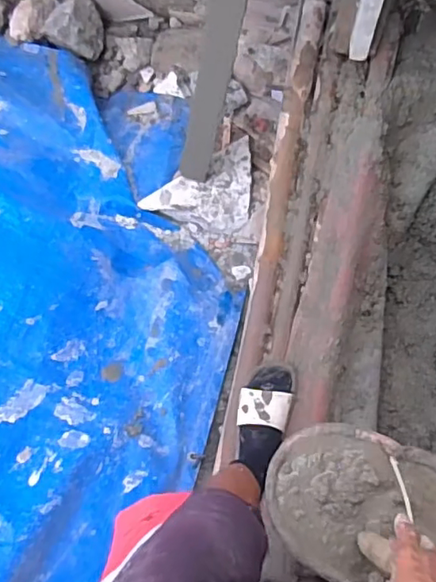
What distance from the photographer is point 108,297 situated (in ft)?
4.454

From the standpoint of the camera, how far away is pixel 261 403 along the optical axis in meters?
1.150

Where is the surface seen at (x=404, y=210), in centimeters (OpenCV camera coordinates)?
(42.7, -18.5, 127.5)

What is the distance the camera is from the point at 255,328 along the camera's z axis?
120.0 cm

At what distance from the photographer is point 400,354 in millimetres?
1361

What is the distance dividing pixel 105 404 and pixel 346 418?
0.513m

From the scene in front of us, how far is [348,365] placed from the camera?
3.992ft

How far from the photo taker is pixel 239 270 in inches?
58.49

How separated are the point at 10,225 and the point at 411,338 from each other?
971mm

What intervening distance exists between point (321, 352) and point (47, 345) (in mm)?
569

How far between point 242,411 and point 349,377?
0.817 ft

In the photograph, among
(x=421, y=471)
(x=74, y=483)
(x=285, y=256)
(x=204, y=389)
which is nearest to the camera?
(x=421, y=471)

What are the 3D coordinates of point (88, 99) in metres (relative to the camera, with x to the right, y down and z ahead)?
(-0.344, -0.513, 1.498)

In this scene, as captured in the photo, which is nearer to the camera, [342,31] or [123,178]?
[342,31]

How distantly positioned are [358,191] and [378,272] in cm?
19.2

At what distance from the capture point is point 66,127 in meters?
1.467

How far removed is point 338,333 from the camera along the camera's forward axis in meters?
1.172

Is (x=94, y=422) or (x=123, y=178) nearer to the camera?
(x=94, y=422)

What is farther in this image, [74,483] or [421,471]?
[74,483]

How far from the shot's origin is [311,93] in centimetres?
118.5

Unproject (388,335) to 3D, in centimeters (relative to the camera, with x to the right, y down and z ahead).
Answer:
(41.2, 10.4, 136.4)

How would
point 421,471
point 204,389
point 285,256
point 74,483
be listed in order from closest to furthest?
point 421,471 < point 74,483 < point 285,256 < point 204,389

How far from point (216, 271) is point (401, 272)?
46.5cm
